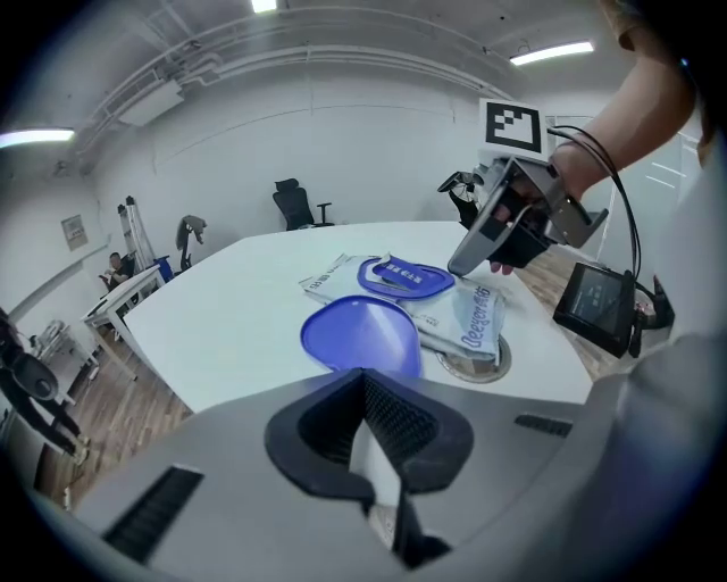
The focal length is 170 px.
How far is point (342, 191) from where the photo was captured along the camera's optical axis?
2429mm

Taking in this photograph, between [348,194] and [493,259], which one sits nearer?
[493,259]

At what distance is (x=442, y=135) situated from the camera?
2.29 meters

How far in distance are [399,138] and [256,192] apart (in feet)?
7.74

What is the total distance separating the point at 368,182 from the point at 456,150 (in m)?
1.91

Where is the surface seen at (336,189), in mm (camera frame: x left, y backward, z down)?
(375, -2388, -1507)

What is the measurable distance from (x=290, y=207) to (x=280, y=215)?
0.32m

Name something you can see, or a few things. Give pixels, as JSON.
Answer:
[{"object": "pack", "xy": [471, 313]}, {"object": "lid", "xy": [361, 338]}, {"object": "round grommet", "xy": [476, 366]}]

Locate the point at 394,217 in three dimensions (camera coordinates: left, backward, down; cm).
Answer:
(-58.8, -287.9, -124.8)

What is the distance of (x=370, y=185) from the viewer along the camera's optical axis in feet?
8.19

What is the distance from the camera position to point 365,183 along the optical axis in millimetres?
2455

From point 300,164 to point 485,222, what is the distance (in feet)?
9.05

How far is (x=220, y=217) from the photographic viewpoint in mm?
2048

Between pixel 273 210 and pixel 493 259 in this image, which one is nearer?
pixel 493 259

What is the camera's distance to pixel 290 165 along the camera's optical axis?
6.652 ft

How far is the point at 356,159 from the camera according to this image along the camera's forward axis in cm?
223.5

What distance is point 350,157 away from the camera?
2198 mm
